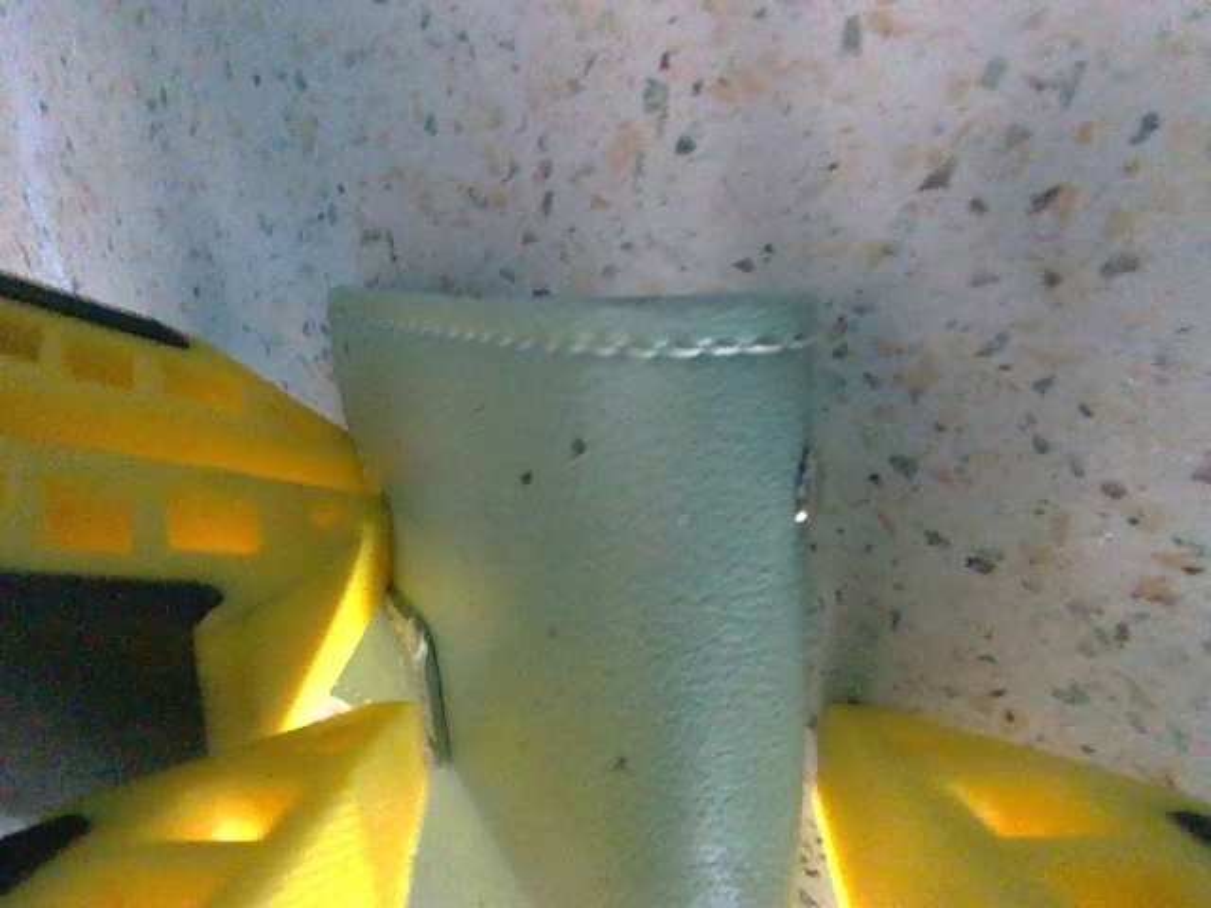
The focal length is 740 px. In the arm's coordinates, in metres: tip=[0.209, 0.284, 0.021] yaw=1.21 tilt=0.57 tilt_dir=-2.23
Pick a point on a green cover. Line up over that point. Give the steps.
Green cover: at (581, 462)
Where the gripper would land: (619, 736)
Offset right in the image: about 0.003 m
Offset up in the image: about 0.040 m
Image right, in the arm's axes = (cos(yaw), sin(yaw)) = (cos(1.21), sin(1.21)) = (0.353, 0.936)
Image up, in the arm's axes = (-sin(yaw), cos(yaw)) = (-0.936, 0.353)
Move = offset right * image right + offset up * image up = 0.003 * (0.353, 0.936) + 0.040 * (-0.936, 0.353) = (-0.036, 0.017) m
New position = tip + move = (0.209, 0.284) + (-0.036, 0.017) = (0.173, 0.301) m
Distance to move = sqrt((-0.036)^2 + 0.017^2) = 0.040 m
Already lined up (within 0.02 m)? 0.040 >= 0.02, so no
